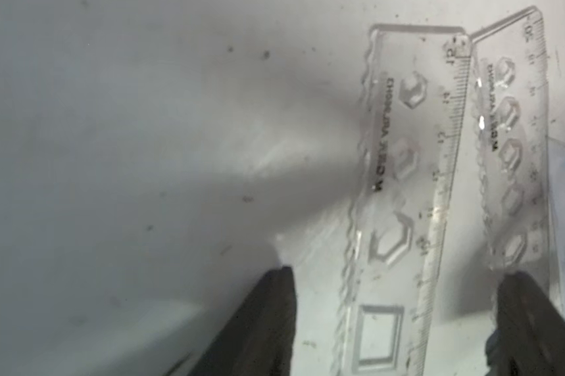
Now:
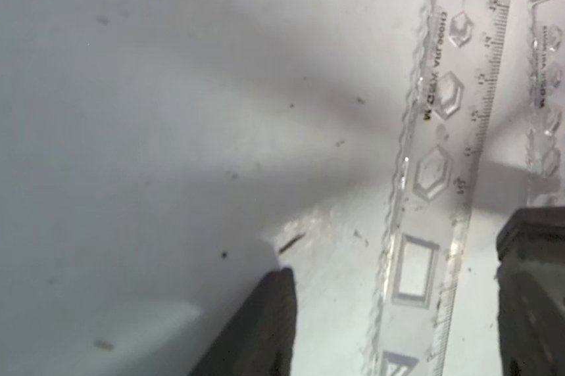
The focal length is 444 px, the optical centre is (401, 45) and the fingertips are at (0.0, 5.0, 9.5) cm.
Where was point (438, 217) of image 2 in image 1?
[401, 281]
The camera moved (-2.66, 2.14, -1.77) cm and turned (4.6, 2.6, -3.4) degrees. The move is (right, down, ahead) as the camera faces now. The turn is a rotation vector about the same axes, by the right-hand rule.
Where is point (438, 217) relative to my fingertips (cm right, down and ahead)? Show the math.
In image 1: (401, 281)
Lens distortion: small
Without the rotation = (401, 281) rotated by (-4.6, -2.6, 3.4) degrees = (365, 328)
Shift in y = 328 - 217 = 111 px
Pixels from centre = 328 - 45 = 283 px
Depth = (focal length × move down - pixels from centre × move ahead) / shift = (444 × 2.14 - 283 × (-1.77)) / 111 = (950.16 - (-500.91)) / 111 = 1451.07 / 111 = 13.1 cm
Right of the camera ≈ 1.1 cm
Down from the camera ≈ 4.7 cm
From the fingertips = (right, down, depth) - fingertips = (1.1, 4.7, 13.1) - (0.0, 5.0, 9.5) = (1.1, -0.3, 3.6) cm
Between the fingers? no
